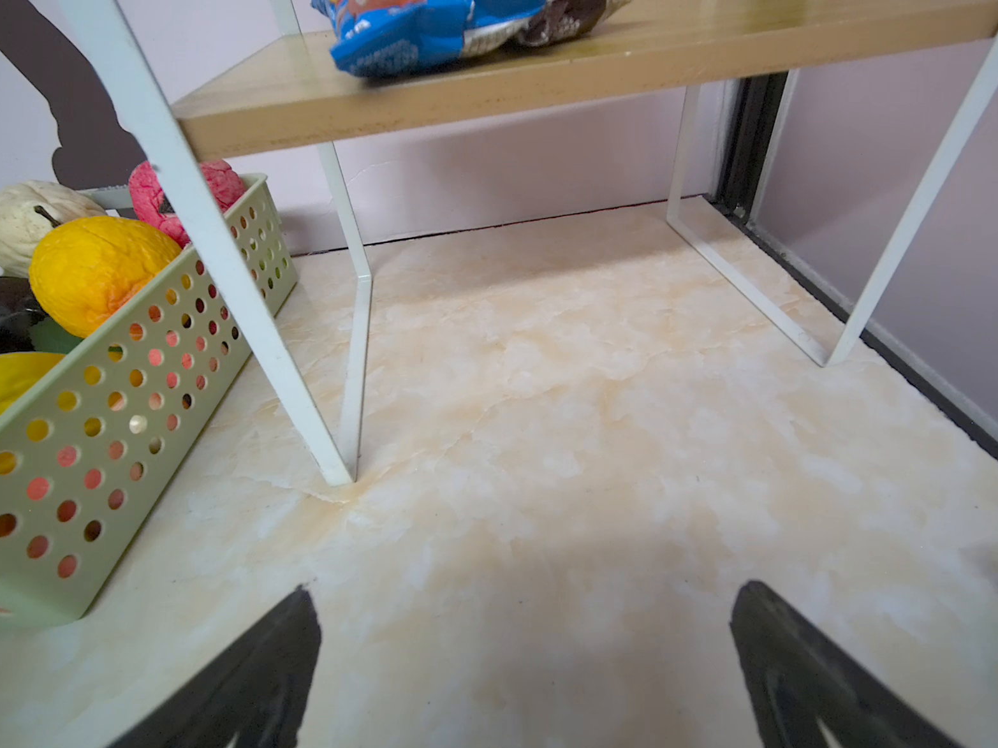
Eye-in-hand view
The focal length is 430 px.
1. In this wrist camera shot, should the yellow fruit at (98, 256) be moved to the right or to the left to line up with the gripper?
Right.
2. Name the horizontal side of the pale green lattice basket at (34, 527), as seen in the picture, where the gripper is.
Right.
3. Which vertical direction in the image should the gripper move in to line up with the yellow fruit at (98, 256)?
Up.
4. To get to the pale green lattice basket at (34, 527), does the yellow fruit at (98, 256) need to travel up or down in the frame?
Down.
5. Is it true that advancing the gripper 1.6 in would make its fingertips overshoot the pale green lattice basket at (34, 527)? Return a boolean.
False
